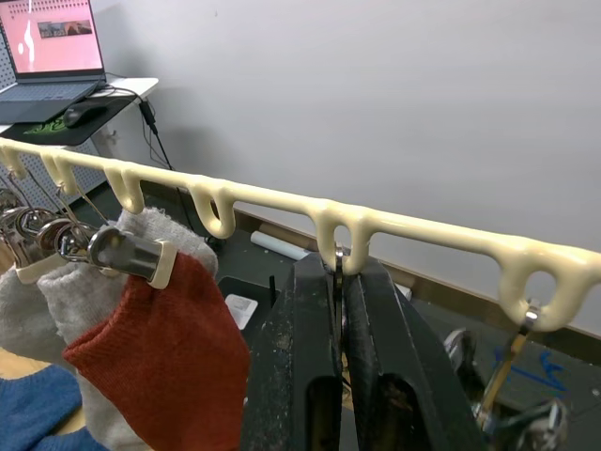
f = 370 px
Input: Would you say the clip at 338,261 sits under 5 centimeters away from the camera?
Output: no
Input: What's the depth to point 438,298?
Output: 106.2 centimeters
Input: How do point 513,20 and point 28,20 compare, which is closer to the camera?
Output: point 513,20
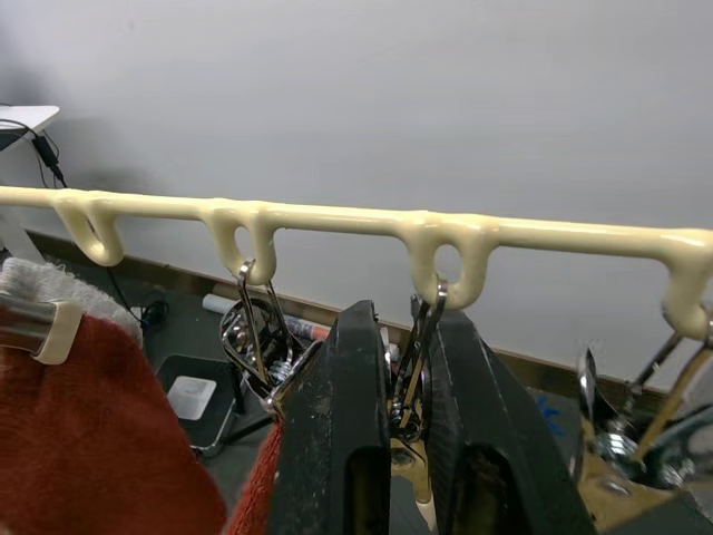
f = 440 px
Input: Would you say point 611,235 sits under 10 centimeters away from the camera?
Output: yes
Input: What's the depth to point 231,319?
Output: 11.1 centimeters
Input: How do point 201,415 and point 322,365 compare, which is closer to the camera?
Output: point 322,365
